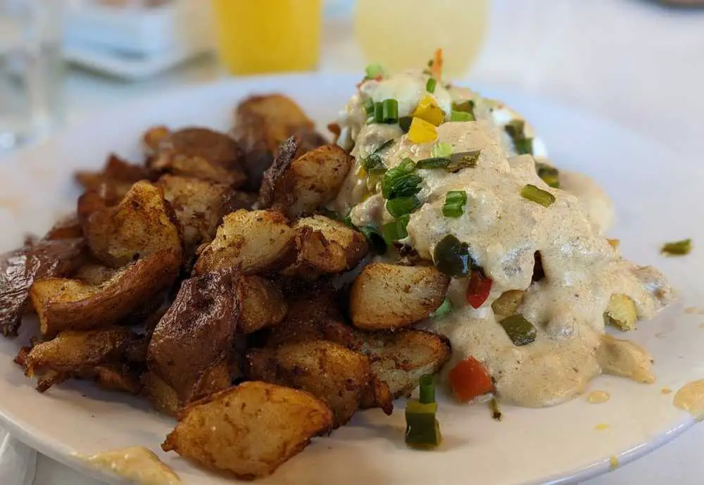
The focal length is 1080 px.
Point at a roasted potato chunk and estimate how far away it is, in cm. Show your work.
Position in the image: (103, 296)
Opposite edges: (38, 315), (177, 269)
Size in the image = sqrt((177 - 38)**2 + (315 - 269)**2) = 146 px
True size ~ 4.5 cm
Depth = focal length * true size / size in the image = 1080 * 4.5 / 146 = 33.3 cm
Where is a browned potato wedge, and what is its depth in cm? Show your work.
Position in the image: (248, 429)
Opposite edges: (161, 445), (331, 414)
Size in the image = sqrt((331 - 161)**2 + (445 - 414)**2) = 173 px
True size ~ 4.6 cm
Depth = focal length * true size / size in the image = 1080 * 4.6 / 173 = 28.7 cm
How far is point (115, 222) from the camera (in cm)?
35.8
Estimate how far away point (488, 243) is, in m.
0.334
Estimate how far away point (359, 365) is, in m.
0.312
